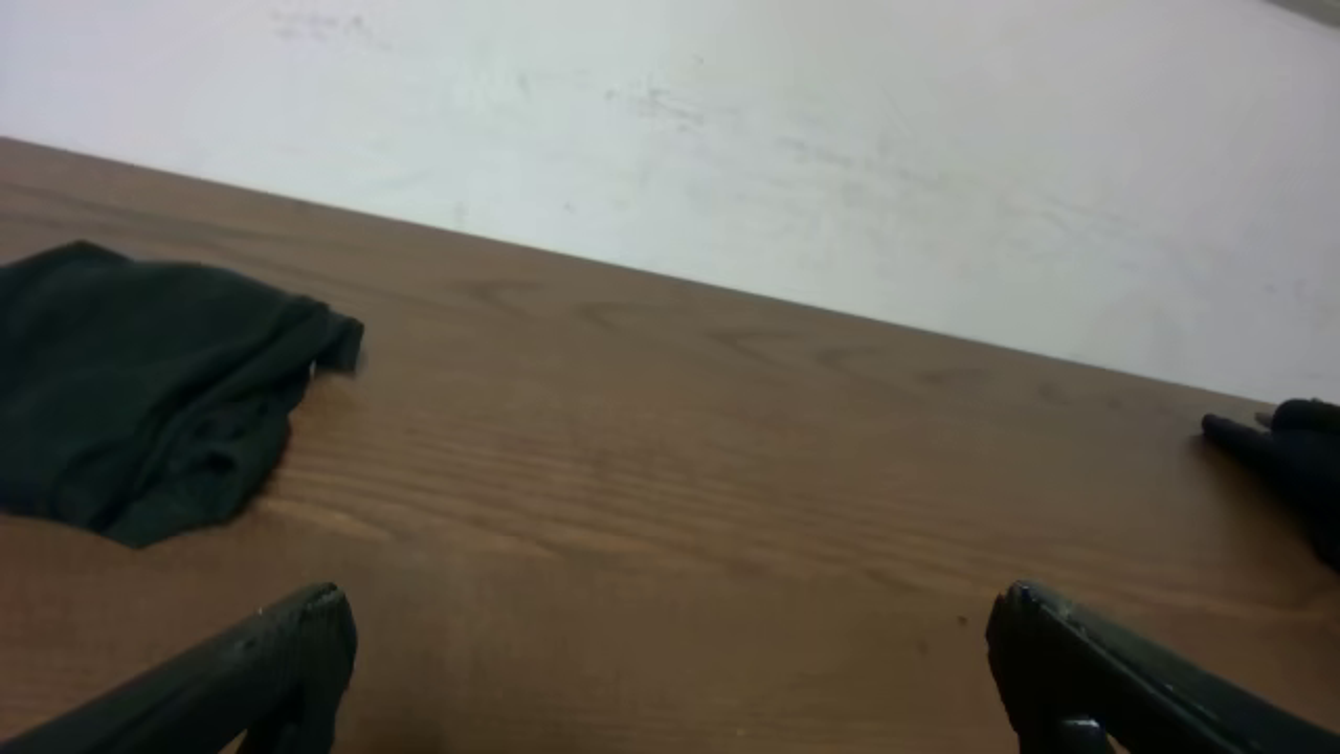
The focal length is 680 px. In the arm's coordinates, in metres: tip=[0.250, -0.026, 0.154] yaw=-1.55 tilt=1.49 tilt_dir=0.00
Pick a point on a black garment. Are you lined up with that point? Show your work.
Black garment: pixel (160, 352)
Where the gripper would land if lowered vertically: below the image
Gap right in the image ≈ -0.210 m
Gap up in the image ≈ 0.209 m
Image right, in the arm's axes = (cos(yaw), sin(yaw)) = (cos(-1.55), sin(-1.55)) = (0.021, -1.000)
Image up, in the arm's axes = (-sin(yaw), cos(yaw)) = (1.000, 0.021)
Move = gap right · image right + gap up · image up = -0.210 · (0.021, -1.000) + 0.209 · (1.000, 0.021) = (0.205, 0.214) m
Target = tip + move = (0.250, -0.026) + (0.205, 0.214) = (0.455, 0.188) m
Length of the move = √(0.205² + 0.214²) = 0.296 m
Lined up (within 0.02 m)? 0.296 ≥ 0.02, so no
